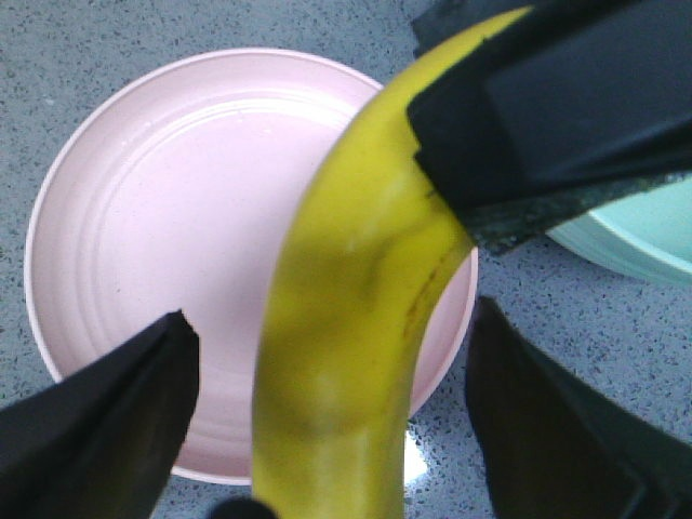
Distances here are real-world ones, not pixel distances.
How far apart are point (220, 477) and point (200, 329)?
6.6 cm

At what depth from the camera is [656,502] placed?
6.3 cm

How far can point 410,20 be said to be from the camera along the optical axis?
0.310m

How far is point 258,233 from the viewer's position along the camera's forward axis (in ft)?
0.862

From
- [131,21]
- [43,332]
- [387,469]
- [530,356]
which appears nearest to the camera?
[530,356]

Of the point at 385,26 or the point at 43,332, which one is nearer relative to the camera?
the point at 43,332

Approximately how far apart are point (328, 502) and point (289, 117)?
0.671ft

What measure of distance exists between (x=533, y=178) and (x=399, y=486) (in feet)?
0.257

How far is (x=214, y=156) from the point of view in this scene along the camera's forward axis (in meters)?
0.270

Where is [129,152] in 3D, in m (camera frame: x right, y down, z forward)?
(-0.106, -0.040, 0.260)

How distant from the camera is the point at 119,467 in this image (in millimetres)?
80

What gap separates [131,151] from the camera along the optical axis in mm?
260

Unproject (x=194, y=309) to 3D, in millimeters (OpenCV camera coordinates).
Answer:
(-72, 35, 250)

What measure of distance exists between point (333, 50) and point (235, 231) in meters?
0.120

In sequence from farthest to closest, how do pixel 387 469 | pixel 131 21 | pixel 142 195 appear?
pixel 131 21
pixel 142 195
pixel 387 469

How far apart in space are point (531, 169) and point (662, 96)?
0.020m

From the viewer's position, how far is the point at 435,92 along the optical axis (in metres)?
0.092

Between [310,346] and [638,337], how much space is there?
0.226m

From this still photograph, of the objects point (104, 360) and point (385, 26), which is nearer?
point (104, 360)

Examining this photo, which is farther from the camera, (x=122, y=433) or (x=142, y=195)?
(x=142, y=195)

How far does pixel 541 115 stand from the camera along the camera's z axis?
82 mm

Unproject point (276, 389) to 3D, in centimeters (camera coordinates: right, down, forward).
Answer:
(-1.4, 3.1, 10.8)

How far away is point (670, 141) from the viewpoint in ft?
0.248
